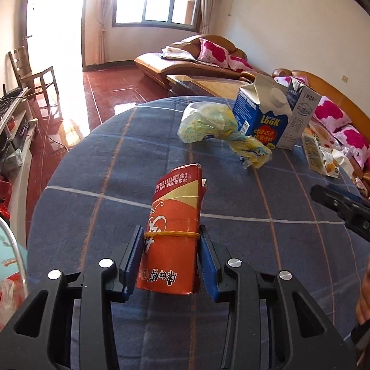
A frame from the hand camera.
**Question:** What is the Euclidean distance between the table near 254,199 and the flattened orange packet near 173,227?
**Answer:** 12.8 cm

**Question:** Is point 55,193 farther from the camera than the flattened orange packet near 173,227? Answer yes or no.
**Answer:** Yes

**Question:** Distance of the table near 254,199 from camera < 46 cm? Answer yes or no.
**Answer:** Yes

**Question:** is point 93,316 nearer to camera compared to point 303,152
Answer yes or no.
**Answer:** Yes

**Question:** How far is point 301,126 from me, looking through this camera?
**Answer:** 25.3 cm

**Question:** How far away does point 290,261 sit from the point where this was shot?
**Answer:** 15.0 cm

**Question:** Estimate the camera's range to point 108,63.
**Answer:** 243.5 cm

